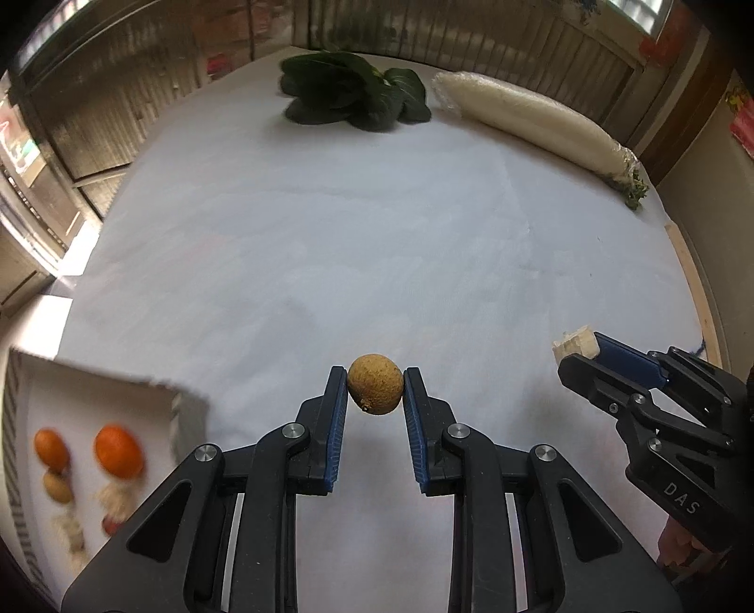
**Question:** If some code reports x(the tan round fruit seen at [375, 379]) < x(the long white radish) for this photo, which way across the image, left or right, does its x-axis run?
1. right
2. left
**Answer:** 1

**Question:** Which would a vertical shutter slit moving right-to-left across the frame expose first, the long white radish or the tan round fruit seen at [375, 379]?
1. the tan round fruit
2. the long white radish
**Answer:** 2

**Question:** In a depth map from this camera where larger values mean farther, would the tan round fruit seen at [375, 379] have a larger value than the long white radish?
1. no
2. yes
**Answer:** 1

**Question:** A laser rangefinder at the camera fires one pulse that strikes both the tan round fruit seen at [375, 379] and the long white radish. Does the reflection off the tan round fruit seen at [375, 379] come back earlier?
1. yes
2. no
**Answer:** 1

**Question:** Scanning this photo from top to bottom, which do you reach first, the tan round fruit seen at [375, 379] or the long white radish?
1. the tan round fruit
2. the long white radish
**Answer:** 2

